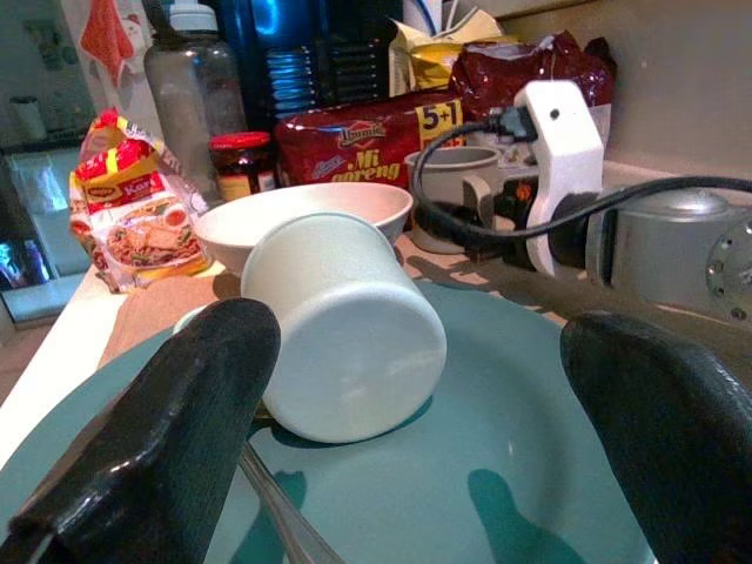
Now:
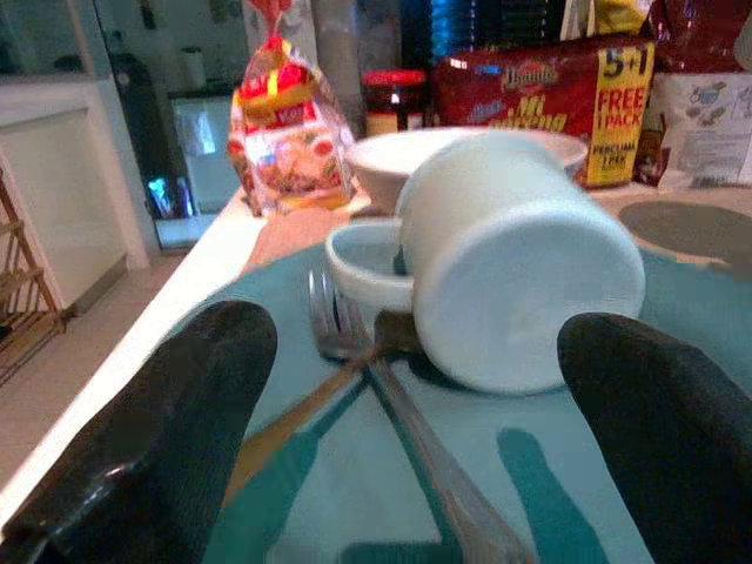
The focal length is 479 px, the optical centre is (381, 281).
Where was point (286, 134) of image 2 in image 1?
[134, 208]
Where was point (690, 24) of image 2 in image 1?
[485, 80]
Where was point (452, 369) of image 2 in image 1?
[299, 427]
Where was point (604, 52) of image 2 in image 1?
[420, 108]
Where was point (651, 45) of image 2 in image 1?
[457, 100]
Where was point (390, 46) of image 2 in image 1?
[233, 106]
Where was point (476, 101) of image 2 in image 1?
[318, 159]
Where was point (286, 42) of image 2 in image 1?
[122, 117]
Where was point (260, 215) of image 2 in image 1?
[118, 291]
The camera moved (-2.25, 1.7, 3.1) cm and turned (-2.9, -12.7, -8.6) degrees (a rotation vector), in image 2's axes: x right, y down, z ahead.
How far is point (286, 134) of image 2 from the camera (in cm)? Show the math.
Same point in image 1: (134, 208)
Lens distortion: small
With the camera's turn undone = (134, 208) rotated by (2.9, 12.7, 8.6) degrees = (268, 164)
Shift in y = 164 - 134 = 30 px
Pixels from centre = 164 - 281 = -117 px
Depth = (focal length * move down - pixels from centre * move ahead) / shift = (479 * 1.7 - (-117) * 3.1) / 30 = (814.3 - (-362.7)) / 30 = 1177 / 30 = 39.2 cm
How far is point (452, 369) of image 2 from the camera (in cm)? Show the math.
Same point in image 1: (299, 427)
Lens distortion: small
With the camera's turn undone = (299, 427) rotated by (2.9, 12.7, 8.6) degrees = (388, 393)
Shift in x = 388 - 452 = -64 px
Pixels from centre = 388 - 381 = 7 px
Depth = (focal length * move right - pixels from centre * move ahead) / shift = (479 * (-2.25) - 7 * 3.1) / (-64) = (-1077.75 - 21.7) / (-64) = -1099.45 / (-64) = 17.2 cm
